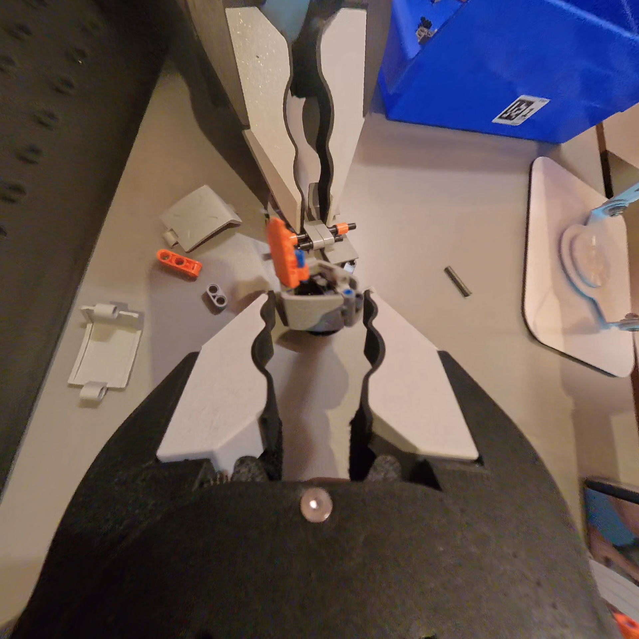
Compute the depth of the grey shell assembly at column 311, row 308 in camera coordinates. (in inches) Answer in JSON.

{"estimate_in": 5}

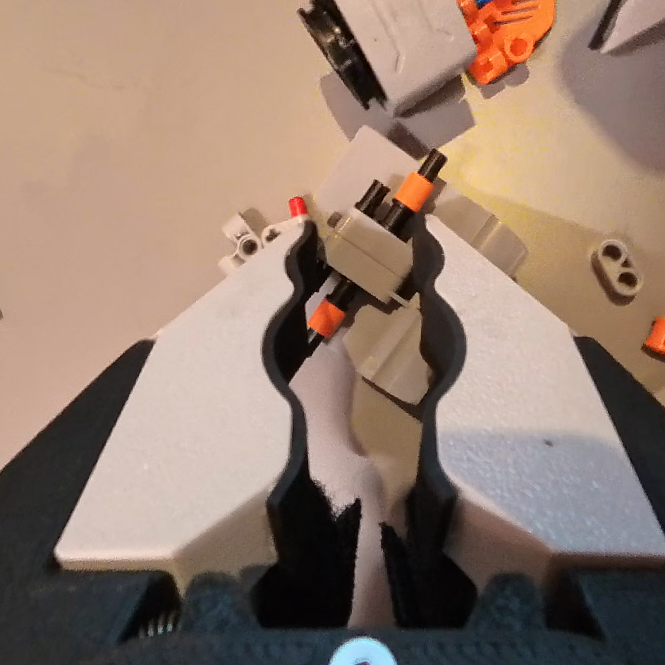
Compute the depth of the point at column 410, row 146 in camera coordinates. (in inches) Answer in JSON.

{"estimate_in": 6}

